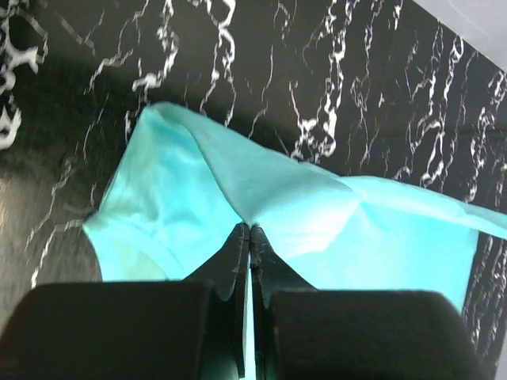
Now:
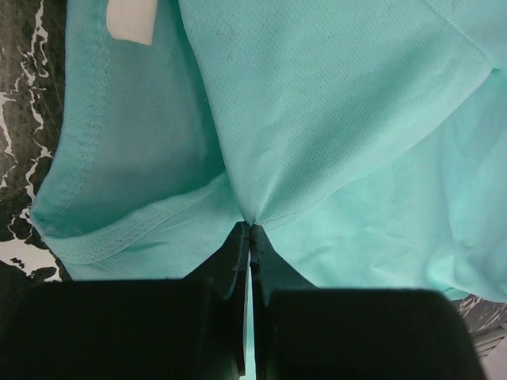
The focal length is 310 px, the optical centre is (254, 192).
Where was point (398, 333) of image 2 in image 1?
on the gripper
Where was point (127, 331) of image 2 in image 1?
on the gripper
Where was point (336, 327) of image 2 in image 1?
on the gripper
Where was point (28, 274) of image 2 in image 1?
out of view
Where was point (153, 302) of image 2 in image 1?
on the gripper
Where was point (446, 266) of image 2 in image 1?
out of view
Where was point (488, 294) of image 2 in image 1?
out of view
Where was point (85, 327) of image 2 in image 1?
on the gripper
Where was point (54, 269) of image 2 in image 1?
out of view
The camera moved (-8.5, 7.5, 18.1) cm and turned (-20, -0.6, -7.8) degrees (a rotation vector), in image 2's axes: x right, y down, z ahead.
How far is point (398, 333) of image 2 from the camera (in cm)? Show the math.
Same point in image 1: it moves with the camera, so can't triangulate
Estimated depth ≈ 3.1 cm
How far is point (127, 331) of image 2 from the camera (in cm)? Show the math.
Same point in image 1: it moves with the camera, so can't triangulate
Estimated depth ≈ 3.1 cm
